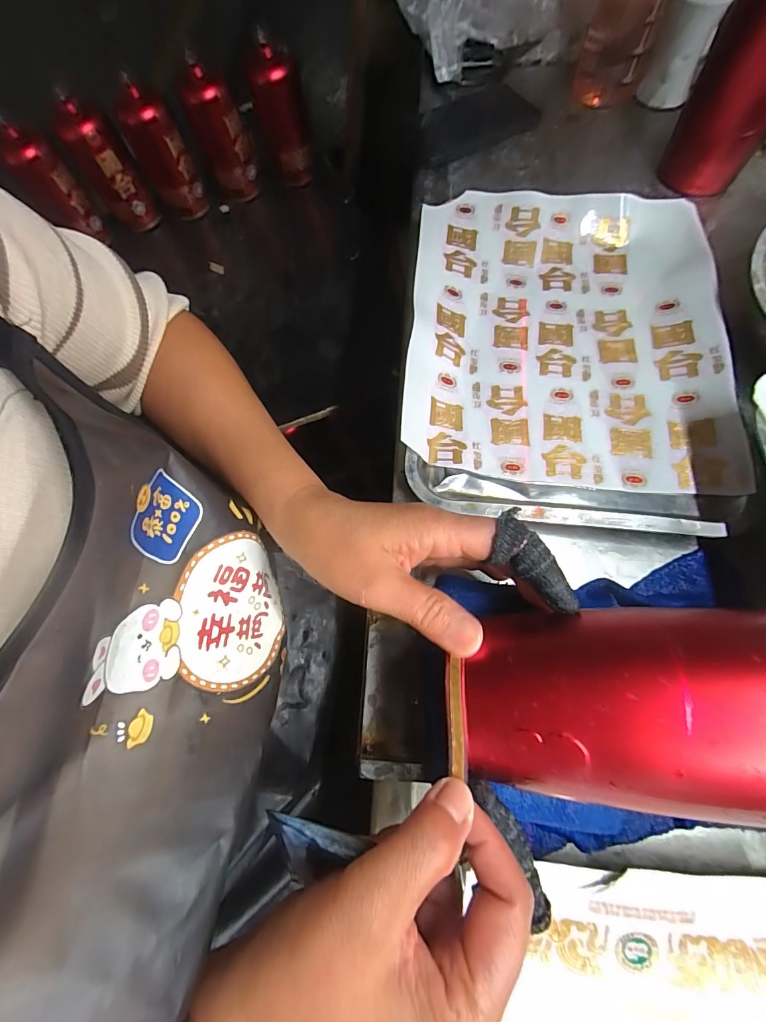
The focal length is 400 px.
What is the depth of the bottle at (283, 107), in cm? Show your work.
Edge pixels: (261, 29), (300, 187)
Physical size ≈ 27.1 cm
Apparent size = sqrt((300 - 261)^2 + (187 - 29)^2) = 163 px
Distance = focal length * physical size / apparent size = 400 * 27.1 / 163 = 66.5 cm
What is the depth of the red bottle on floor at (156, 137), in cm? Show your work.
Edge pixels: (121, 73), (199, 218)
Physical size ≈ 27.6 cm
Apparent size = sqrt((199 - 121)^2 + (218 - 73)^2) = 165 px
Distance = focal length * physical size / apparent size = 400 * 27.6 / 165 = 66.9 cm
